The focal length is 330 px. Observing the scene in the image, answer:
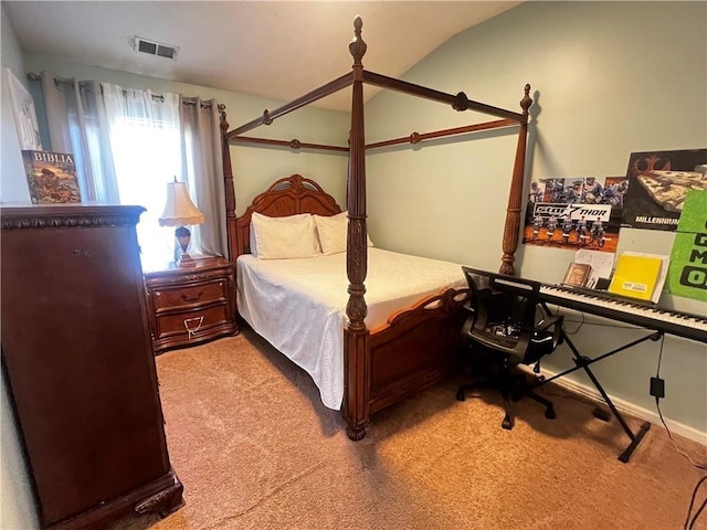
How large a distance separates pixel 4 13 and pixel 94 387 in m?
2.23

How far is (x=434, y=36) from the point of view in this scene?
2699mm

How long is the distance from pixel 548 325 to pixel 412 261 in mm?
1251

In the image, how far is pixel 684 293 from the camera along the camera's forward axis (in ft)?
5.77

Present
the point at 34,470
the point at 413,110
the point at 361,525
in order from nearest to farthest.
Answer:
the point at 34,470 < the point at 361,525 < the point at 413,110

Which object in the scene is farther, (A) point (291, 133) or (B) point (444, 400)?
(A) point (291, 133)

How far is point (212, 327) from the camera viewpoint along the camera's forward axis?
2.90 meters

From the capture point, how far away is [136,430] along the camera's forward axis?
49.1 inches

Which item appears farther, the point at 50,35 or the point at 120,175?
the point at 120,175

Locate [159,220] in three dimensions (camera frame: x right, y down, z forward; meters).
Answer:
(-1.57, -0.36, 2.64)

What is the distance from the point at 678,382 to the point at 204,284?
3.27 meters

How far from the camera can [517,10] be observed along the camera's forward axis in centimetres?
231

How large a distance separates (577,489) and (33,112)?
12.0ft

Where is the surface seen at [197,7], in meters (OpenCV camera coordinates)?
(-0.98, -1.62, 2.05)

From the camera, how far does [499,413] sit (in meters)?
2.00

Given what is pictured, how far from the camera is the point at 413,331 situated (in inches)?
77.6

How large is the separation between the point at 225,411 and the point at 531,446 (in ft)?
5.73

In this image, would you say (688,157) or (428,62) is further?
(428,62)

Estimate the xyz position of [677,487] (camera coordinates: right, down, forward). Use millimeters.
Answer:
(1491, 1024, 1504)

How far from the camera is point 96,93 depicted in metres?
2.38

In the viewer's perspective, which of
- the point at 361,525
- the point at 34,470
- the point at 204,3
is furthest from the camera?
the point at 204,3

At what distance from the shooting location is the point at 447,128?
2859 millimetres

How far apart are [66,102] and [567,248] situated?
12.0 feet
